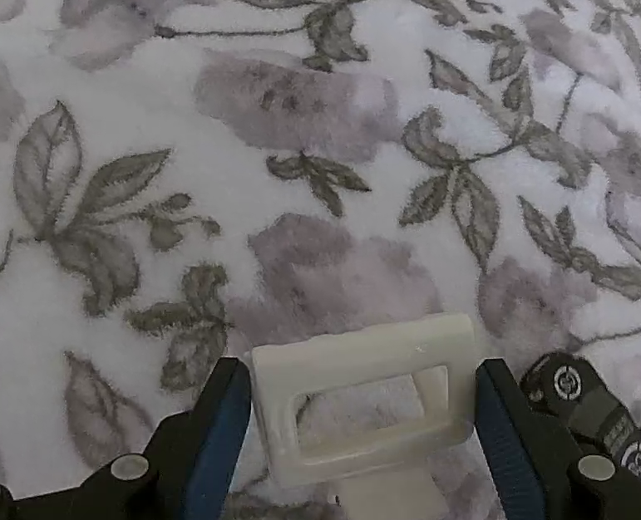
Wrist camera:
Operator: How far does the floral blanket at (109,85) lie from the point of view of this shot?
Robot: 0.166m
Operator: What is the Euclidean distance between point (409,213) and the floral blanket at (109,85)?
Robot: 0.120m
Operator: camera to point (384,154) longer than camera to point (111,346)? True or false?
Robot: True
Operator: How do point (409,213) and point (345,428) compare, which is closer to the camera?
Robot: Point (345,428)
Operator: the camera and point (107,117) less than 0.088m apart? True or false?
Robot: False
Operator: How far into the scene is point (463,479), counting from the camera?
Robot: 0.164m
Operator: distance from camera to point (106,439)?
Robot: 0.141m
